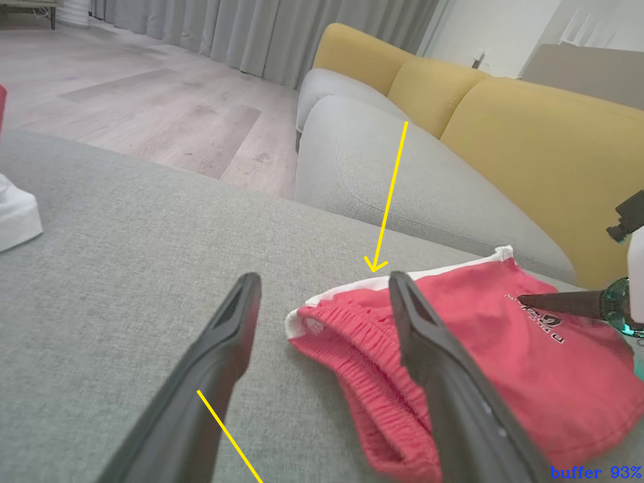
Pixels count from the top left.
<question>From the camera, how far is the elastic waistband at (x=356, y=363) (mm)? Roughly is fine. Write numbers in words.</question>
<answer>one hundred fifty-five millimetres</answer>
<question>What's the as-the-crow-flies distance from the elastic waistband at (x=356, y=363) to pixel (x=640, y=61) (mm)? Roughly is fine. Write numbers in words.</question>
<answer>one thousand five hundred fifteen millimetres</answer>
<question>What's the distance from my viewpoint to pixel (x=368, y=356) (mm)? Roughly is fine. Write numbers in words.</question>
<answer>one hundred fifty-one millimetres</answer>
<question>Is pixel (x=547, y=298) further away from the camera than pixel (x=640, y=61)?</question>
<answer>no</answer>
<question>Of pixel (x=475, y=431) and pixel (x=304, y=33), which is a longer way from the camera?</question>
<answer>pixel (x=304, y=33)</answer>
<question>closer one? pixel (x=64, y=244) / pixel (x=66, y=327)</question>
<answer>pixel (x=66, y=327)</answer>
